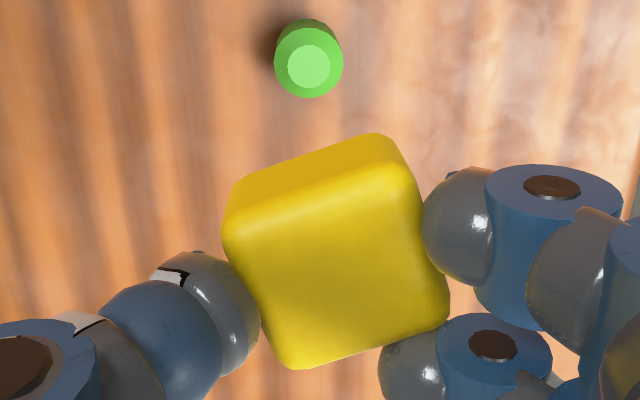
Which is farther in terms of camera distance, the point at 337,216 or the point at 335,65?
the point at 335,65

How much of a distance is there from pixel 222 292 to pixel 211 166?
28.9 centimetres

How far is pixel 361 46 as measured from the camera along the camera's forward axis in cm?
34.7

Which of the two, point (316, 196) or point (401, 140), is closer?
point (316, 196)

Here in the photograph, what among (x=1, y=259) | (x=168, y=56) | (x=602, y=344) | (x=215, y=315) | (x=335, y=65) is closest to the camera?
(x=602, y=344)

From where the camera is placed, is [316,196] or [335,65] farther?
[335,65]

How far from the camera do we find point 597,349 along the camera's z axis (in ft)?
0.250

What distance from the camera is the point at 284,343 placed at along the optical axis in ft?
0.350

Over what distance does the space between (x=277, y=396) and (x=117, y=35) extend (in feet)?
1.029

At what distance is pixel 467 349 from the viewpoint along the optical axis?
103 millimetres

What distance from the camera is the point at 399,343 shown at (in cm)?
10.9

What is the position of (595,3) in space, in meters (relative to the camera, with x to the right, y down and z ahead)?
(0.170, -0.121, 0.341)

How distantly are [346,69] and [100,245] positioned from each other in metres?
0.217

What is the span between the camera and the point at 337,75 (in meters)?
0.316

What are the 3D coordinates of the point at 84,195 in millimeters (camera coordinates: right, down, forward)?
(-164, -3, 385)

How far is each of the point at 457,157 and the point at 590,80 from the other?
3.85 inches

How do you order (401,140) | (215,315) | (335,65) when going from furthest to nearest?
(401,140) → (335,65) → (215,315)

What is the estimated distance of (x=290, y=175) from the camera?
0.349 feet

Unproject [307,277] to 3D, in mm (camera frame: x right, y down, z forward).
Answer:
(-2, 14, 100)

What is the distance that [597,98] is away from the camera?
36.8 centimetres

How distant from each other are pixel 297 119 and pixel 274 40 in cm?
5.3

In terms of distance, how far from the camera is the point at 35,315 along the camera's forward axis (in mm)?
427

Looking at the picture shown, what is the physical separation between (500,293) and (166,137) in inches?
12.26
